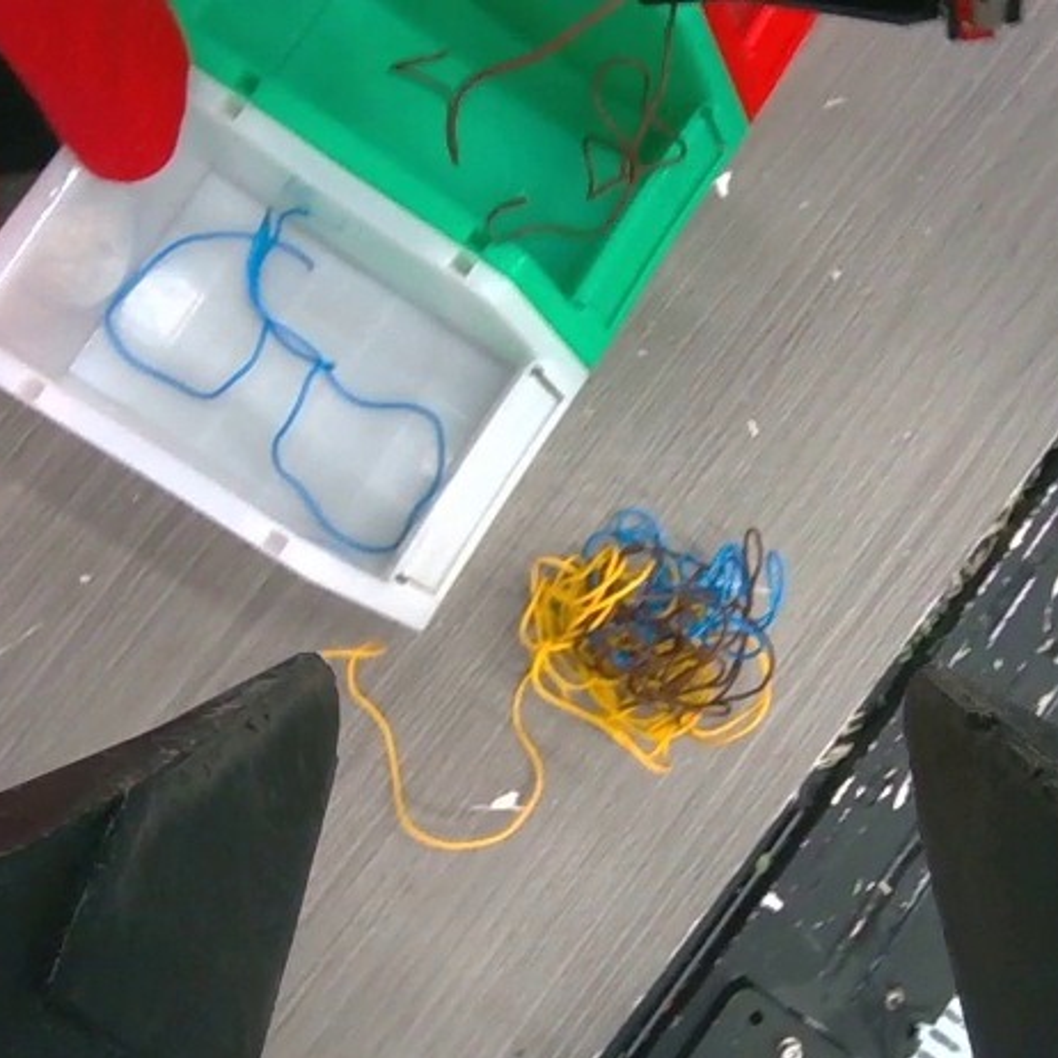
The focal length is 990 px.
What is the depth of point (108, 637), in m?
0.387
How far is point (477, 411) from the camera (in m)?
0.406
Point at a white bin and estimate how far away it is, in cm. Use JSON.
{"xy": [422, 321], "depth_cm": 40.1}
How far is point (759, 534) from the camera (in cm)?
39.1
